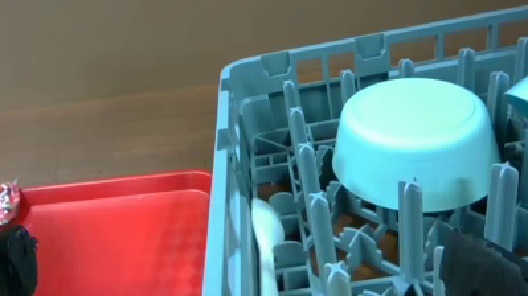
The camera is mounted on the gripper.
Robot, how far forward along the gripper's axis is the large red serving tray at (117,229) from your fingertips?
0.231 metres forward.
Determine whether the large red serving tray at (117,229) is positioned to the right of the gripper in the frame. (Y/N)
N
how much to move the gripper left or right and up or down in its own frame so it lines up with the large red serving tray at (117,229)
0.112 metres left, 0.208 metres down.
